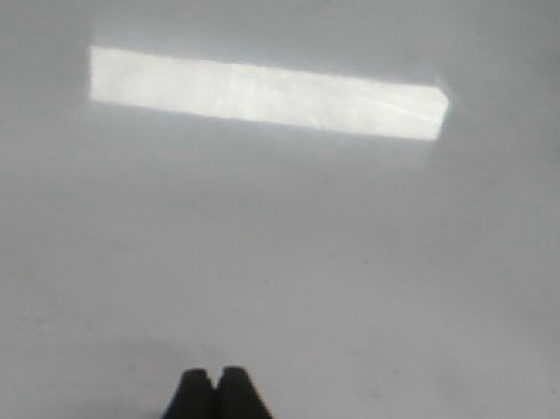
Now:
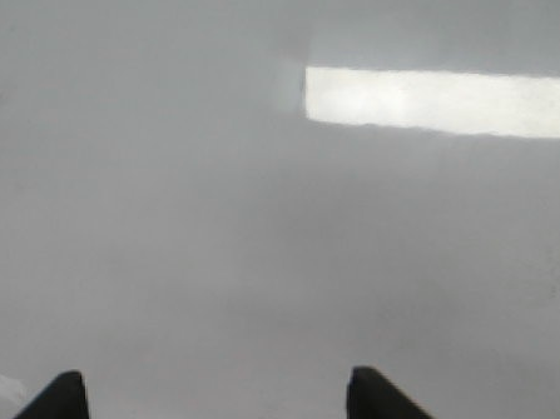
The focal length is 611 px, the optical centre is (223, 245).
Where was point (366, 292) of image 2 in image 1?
[74, 28]
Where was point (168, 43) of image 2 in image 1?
out of view
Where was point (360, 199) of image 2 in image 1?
out of view
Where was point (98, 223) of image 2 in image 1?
out of view
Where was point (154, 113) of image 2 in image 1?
out of view
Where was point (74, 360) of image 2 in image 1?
out of view
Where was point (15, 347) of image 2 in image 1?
out of view
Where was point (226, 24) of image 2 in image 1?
out of view
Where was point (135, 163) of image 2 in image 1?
out of view
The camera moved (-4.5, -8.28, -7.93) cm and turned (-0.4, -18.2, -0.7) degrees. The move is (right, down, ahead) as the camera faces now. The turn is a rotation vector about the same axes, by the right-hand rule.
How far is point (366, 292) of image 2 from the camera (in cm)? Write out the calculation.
Same point in image 1: (74, 28)
Lens distortion: small
Without the rotation = (74, 28) rotated by (0.4, 18.2, 0.7) degrees = (274, 28)
Disparity in y = 28 - 292 = -264 px
Pixels from centre = 28 - 245 = -217 px
Depth = (focal length × move down - pixels from centre × move ahead) / disparity = (611 × (-8.28) - (-217) × (-7.93)) / (-264) = (-5059.08 - 1720.81) / (-264) = -6779.89 / (-264) = 25.7 cm
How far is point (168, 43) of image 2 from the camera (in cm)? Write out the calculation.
Same point in image 1: out of view, so can't triangulate
Estimated depth ≈ 29.1 cm
